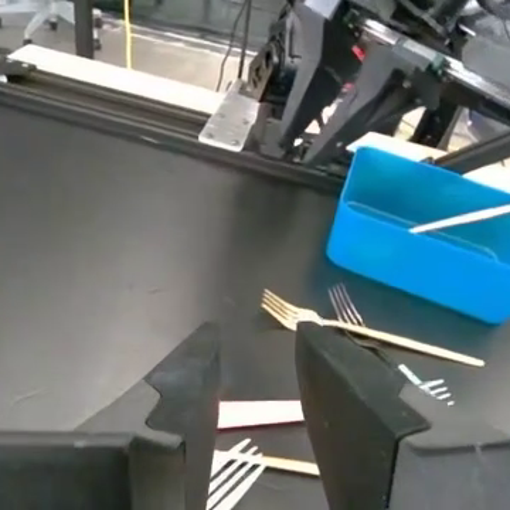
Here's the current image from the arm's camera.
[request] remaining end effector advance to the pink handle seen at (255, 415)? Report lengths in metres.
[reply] That'd be 0.149 metres.
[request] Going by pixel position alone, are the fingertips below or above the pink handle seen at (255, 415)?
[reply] In the photo, the fingertips are above the pink handle seen at (255, 415).
